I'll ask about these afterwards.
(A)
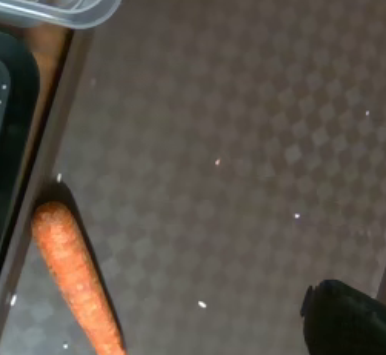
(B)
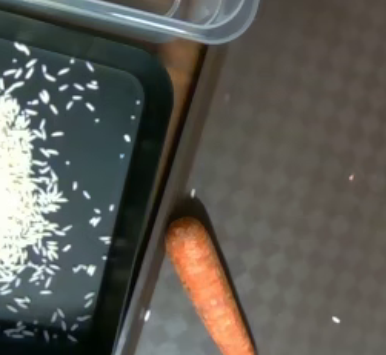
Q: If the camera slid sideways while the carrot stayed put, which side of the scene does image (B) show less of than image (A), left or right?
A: Right
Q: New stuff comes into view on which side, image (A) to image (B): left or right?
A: Left
